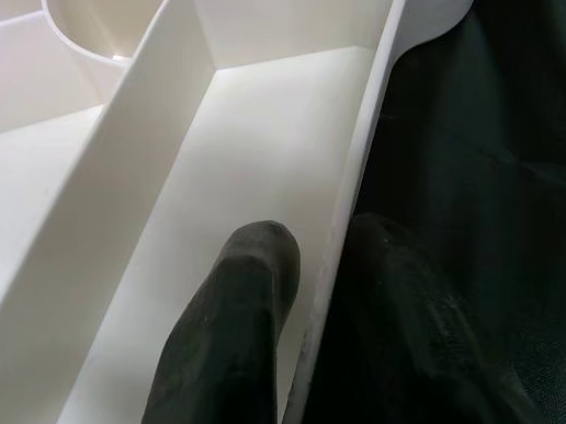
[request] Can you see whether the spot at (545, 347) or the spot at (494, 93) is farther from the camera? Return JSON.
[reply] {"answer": "spot at (494, 93)"}
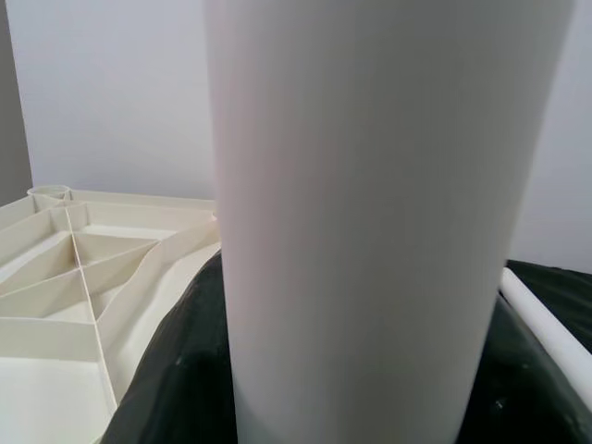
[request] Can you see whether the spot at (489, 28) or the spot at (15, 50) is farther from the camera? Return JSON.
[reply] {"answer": "spot at (15, 50)"}
